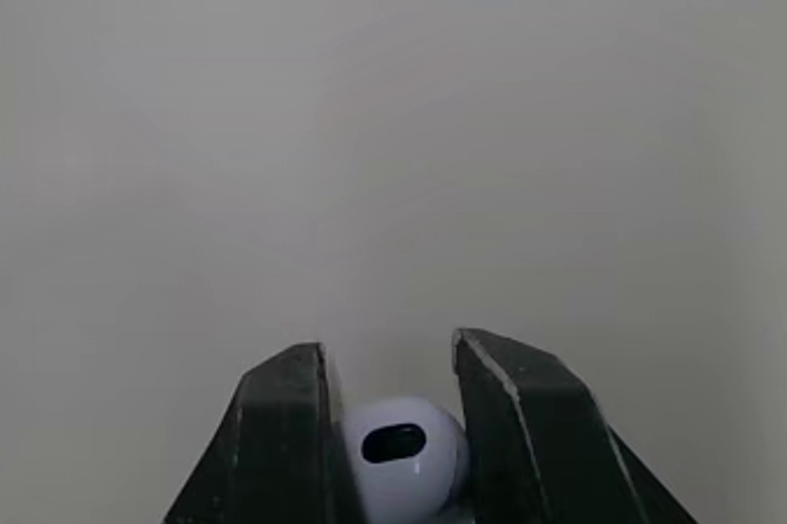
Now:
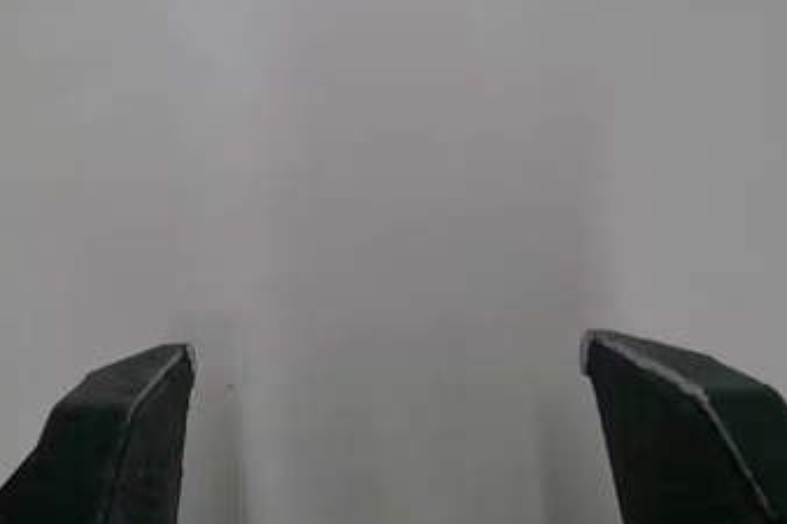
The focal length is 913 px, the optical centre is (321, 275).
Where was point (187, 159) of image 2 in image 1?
[226, 360]
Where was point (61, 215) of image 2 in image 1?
[93, 440]
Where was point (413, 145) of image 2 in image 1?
[481, 311]
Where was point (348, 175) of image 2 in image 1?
[411, 356]
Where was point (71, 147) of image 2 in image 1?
[96, 362]
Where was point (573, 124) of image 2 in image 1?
[665, 262]
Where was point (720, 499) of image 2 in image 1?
on the gripper
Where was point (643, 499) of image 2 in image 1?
on the gripper
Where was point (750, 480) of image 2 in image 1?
on the gripper
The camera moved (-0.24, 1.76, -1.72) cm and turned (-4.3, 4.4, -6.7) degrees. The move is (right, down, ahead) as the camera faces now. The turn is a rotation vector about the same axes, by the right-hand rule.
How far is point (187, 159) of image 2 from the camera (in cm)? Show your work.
Same point in image 1: (226, 360)
Lens distortion: small
With the camera's turn undone = (226, 360) rotated by (4.3, -4.4, 6.7) degrees = (150, 276)
Disparity in y = 276 - 159 = 117 px
Pixels from centre = 276 - 275 = 1 px
Depth = (focal length * move down - pixels from centre * move ahead) / disparity = (913 * 1.76 - 1 * (-1.72)) / 117 = (1606.88 - (-1.72)) / 117 = 1608.6 / 117 = 13.7 cm
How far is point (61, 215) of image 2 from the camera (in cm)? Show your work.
Same point in image 1: (93, 440)
Lens distortion: small
With the camera's turn undone = (93, 440) rotated by (4.3, -4.4, 6.7) degrees = (6, 341)
Disparity in y = 341 - 215 = 126 px
Pixels from centre = 341 - 275 = 66 px
Depth = (focal length * move down - pixels from centre * move ahead) / disparity = (913 * 1.76 - 66 * (-1.72)) / 126 = (1606.88 - (-113.52)) / 126 = 1720.4 / 126 = 13.7 cm
